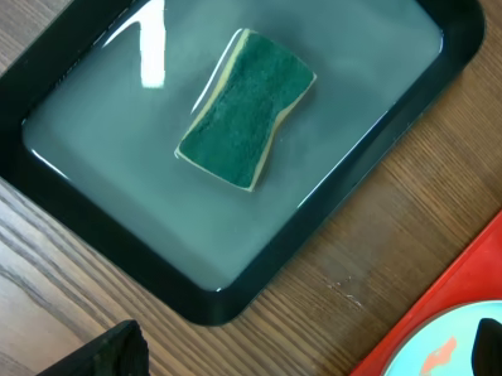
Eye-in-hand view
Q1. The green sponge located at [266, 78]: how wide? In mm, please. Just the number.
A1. 47

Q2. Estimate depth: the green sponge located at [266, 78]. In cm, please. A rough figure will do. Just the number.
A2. 25

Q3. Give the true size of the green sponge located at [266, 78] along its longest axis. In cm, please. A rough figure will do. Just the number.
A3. 9

